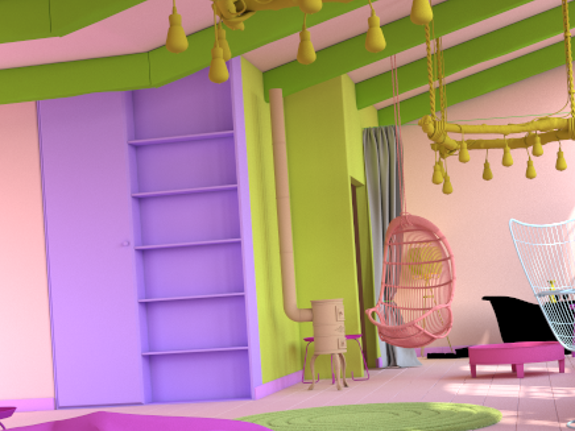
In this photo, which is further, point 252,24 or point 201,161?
point 201,161

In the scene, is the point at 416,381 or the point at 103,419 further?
the point at 416,381

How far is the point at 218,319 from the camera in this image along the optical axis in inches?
409

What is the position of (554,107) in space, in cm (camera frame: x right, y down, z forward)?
(339, -137, 1502)

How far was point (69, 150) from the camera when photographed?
10.5 metres

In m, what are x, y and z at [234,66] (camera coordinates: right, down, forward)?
(-0.47, -1.30, 10.30)

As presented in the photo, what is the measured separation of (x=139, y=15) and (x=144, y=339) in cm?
312

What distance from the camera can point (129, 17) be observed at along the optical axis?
8624 millimetres

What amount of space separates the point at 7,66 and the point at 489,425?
5102 mm

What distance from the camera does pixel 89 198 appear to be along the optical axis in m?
10.4

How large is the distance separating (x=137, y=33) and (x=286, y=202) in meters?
2.50

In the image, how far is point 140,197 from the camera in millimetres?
10518

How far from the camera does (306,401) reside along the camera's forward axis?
9.59 metres

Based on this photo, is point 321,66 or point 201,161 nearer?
point 201,161

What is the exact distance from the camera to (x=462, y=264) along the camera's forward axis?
15140 millimetres

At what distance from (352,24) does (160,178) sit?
7.44ft

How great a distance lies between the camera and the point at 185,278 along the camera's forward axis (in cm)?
1046

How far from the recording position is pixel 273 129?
10.9m

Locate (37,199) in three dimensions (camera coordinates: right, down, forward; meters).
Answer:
(-2.26, -0.14, 10.54)

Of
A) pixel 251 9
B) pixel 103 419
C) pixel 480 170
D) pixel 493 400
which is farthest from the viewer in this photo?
pixel 480 170

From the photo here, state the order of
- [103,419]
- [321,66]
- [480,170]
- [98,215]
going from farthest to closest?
[480,170], [321,66], [98,215], [103,419]

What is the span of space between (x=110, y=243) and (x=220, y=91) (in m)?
1.67

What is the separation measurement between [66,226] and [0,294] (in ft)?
2.93
